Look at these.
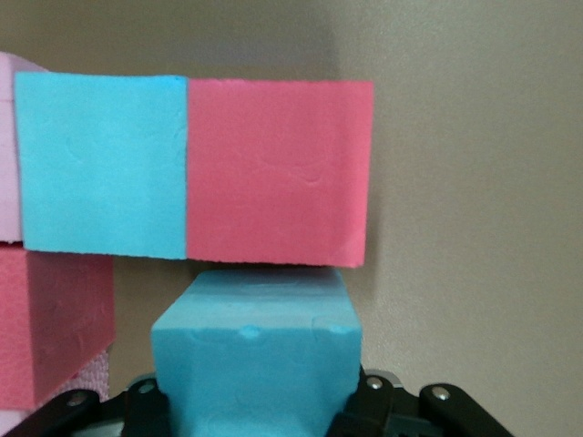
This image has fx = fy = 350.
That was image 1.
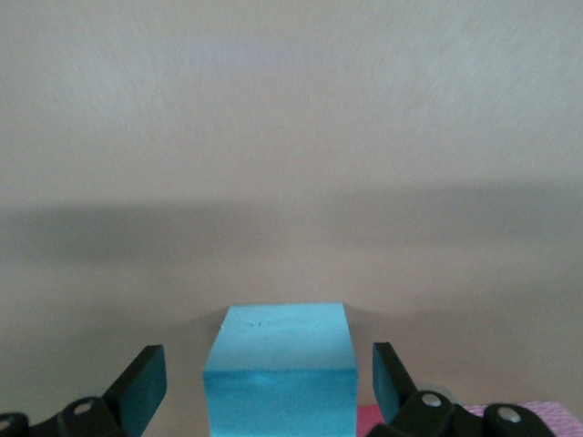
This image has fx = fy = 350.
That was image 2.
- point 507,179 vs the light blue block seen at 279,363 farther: point 507,179
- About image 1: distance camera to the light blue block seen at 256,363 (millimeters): 100
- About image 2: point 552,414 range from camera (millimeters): 194
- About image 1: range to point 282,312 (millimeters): 107
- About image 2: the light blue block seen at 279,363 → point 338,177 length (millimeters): 92
